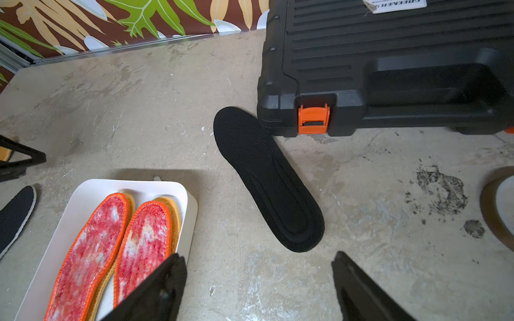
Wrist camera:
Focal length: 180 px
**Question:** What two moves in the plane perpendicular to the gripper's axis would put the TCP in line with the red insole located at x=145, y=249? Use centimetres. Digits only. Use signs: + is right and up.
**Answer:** (-14.3, -11.1)

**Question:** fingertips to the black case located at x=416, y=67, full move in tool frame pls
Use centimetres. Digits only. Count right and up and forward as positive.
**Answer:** (+17.5, +8.4, +15.8)

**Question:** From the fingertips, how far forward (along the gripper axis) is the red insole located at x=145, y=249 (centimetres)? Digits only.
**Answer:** 9.5

